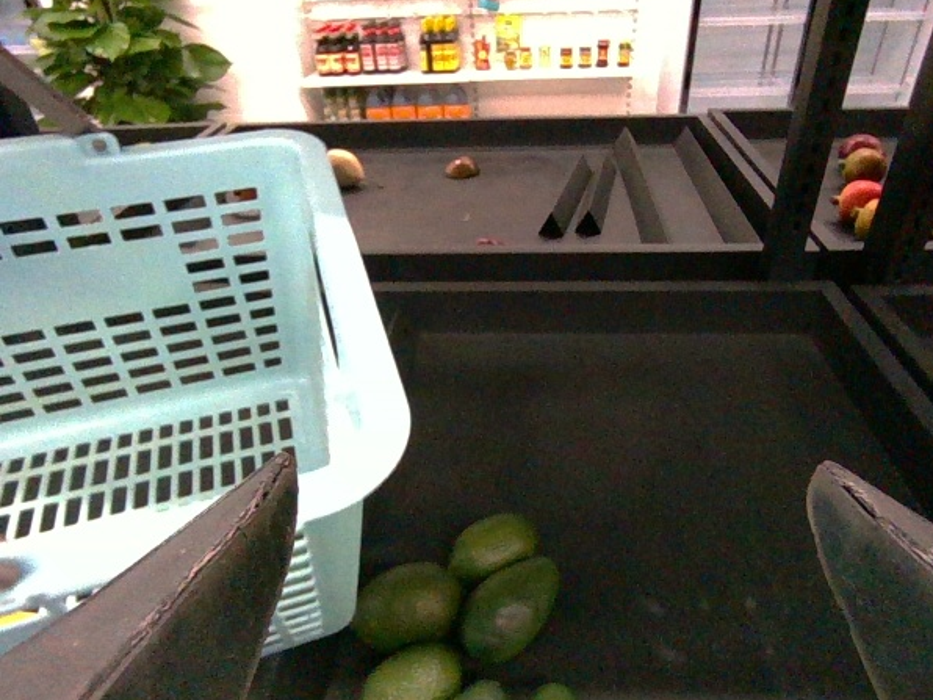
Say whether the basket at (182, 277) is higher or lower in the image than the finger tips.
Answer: higher
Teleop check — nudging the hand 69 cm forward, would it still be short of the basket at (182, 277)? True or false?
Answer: false
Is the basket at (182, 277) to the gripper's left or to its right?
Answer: left
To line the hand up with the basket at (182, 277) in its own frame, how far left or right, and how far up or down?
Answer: 22.0 cm left, 9.9 cm down
